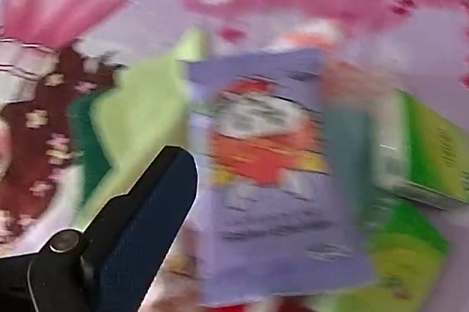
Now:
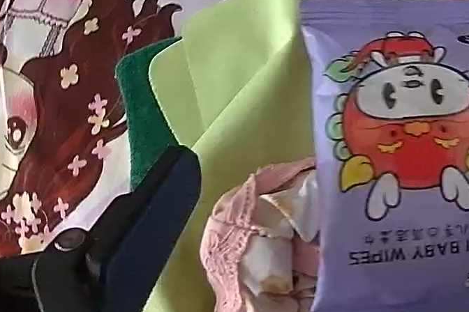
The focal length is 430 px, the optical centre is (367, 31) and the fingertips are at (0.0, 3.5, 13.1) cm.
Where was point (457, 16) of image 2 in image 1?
[297, 62]
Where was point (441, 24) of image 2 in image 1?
[283, 68]
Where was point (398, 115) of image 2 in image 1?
[247, 135]
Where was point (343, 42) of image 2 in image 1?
[212, 86]
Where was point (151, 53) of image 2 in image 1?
[93, 99]
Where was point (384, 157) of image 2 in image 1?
[239, 165]
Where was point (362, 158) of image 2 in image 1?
[223, 166]
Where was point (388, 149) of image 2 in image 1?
[242, 159]
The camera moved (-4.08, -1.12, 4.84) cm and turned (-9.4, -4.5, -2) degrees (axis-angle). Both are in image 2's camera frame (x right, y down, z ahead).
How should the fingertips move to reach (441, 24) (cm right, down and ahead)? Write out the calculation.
In image 1: (283, 68)
Lens distortion: small
Corrected for the turn = (283, 68) rotated by (9.4, 4.5, 2) degrees = (318, -5)
Shift in x = 318 − 441 = -123 px
Pixels from centre = 318 − 367 = -49 px
Depth = (focal length × move right − pixels from centre × move ahead) / shift = (430 × (-4.08) − (-49) × 4.84) / (-123) = (-1754.4 − (-237.16)) / (-123) = -1517.24 / (-123) = 12.3 cm
Right of the camera = (x − centre x) × depth / focal length = (441 − 367) × 12.3 / 430 = 2.1 cm
Down from the camera = (y − centre y) × depth / focal length = (24 − 31) × 12.3 / 430 = -0.2 cm
Offset = (right, down, depth) − fingertips = (2.1, -0.2, 12.3) − (0.0, 3.5, 13.1) = (2.1, -3.7, -0.8) cm
Between the fingers? no
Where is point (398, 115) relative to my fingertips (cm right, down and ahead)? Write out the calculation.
In image 1: (247, 135)
Lens distortion: small
Corrected for the turn = (247, 135) rotated by (9.4, 4.5, 2) degrees = (283, 58)
Shift in x = 283 − 398 = -115 px
Pixels from centre = 283 − 367 = -84 px
Depth = (focal length × move right − pixels from centre × move ahead) / shift = (430 × (-4.08) − (-84) × 4.84) / (-115) = (-1754.4 − (-406.56)) / (-115) = -1347.84 / (-115) = 11.7 cm
Right of the camera = (x − centre x) × depth / focal length = (398 − 367) × 11.7 / 430 = 0.8 cm
Down from the camera = (y − centre y) × depth / focal length = (115 − 31) × 11.7 / 430 = 2.3 cm
Offset = (right, down, depth) − fingertips = (0.8, 2.3, 11.7) − (0.0, 3.5, 13.1) = (0.8, -1.2, -1.4) cm
Between the fingers? maybe
